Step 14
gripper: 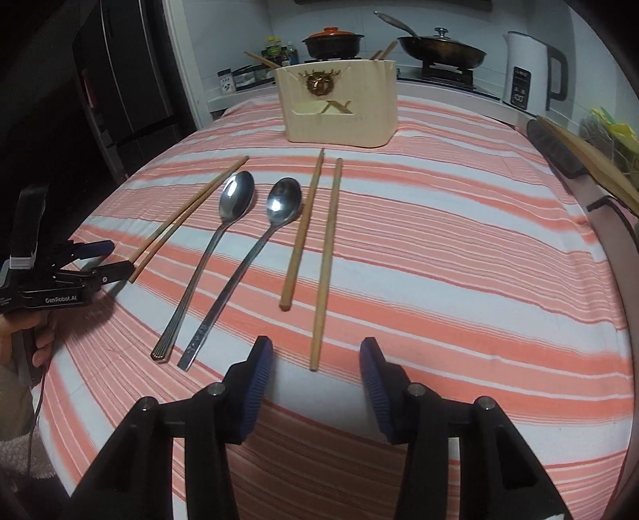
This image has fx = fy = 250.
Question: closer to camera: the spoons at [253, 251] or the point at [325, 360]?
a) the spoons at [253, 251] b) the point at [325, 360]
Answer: b

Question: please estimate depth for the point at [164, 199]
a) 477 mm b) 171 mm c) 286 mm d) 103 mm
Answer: c

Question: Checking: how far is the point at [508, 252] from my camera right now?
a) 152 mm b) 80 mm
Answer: a

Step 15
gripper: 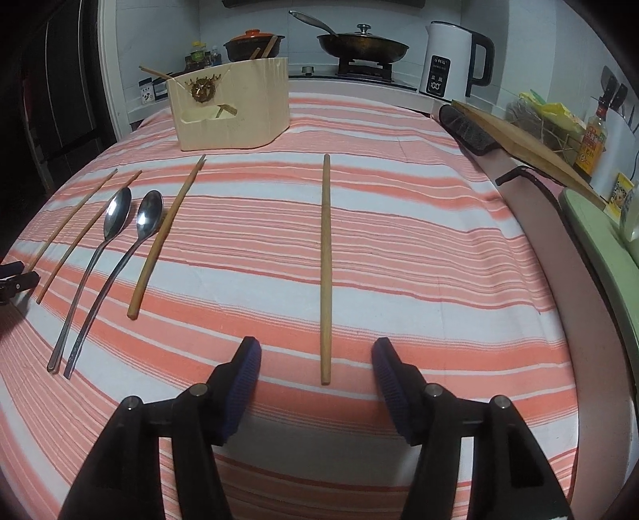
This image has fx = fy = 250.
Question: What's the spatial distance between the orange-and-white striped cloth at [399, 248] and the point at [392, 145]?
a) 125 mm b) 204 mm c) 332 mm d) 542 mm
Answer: b

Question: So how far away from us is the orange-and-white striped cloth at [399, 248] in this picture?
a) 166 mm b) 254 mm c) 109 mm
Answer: a

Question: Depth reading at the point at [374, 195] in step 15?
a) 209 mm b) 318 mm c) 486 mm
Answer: a

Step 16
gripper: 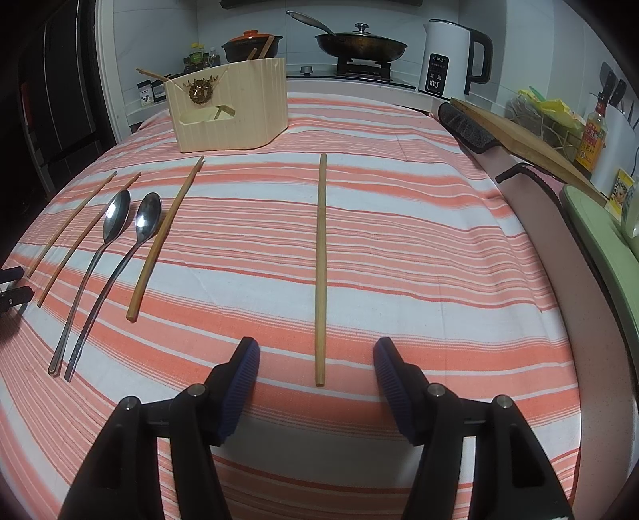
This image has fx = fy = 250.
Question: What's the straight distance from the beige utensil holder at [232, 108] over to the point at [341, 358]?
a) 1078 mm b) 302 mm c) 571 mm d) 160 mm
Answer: b

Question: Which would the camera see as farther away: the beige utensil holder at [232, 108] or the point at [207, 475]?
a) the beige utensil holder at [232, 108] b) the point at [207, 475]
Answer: a

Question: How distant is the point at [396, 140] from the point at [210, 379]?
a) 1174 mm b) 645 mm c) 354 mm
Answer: c

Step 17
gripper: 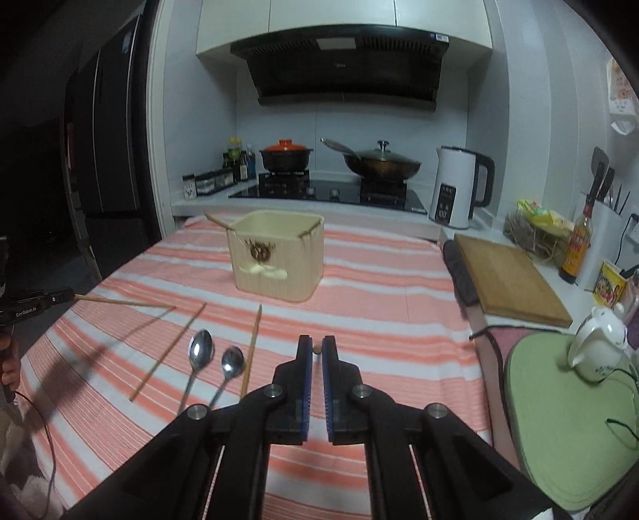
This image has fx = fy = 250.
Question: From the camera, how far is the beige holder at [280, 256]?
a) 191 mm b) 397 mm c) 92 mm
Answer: b

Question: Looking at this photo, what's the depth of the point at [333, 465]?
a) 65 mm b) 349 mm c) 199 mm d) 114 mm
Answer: c

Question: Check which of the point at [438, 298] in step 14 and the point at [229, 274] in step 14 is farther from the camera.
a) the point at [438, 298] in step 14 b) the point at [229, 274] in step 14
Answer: b

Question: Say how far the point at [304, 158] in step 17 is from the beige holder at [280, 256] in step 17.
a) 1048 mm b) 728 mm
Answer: b

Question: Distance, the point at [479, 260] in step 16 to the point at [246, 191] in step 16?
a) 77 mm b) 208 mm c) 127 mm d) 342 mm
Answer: b

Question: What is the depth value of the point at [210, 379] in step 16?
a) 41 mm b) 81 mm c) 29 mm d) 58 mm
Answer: b

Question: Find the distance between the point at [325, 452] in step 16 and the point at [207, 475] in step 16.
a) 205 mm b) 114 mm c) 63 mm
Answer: c

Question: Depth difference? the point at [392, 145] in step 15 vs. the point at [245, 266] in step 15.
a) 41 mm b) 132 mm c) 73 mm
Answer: b

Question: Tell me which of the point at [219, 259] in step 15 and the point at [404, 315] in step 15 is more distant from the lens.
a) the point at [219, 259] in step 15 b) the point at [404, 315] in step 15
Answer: a

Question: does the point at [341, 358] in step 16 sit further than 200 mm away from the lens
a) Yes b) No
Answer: b

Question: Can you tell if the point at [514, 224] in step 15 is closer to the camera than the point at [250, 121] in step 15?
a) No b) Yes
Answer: b

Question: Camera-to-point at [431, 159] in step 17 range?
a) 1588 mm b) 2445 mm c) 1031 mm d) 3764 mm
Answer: c

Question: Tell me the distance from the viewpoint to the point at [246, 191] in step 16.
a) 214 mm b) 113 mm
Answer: a

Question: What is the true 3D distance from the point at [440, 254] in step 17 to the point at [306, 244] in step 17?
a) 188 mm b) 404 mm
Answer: b

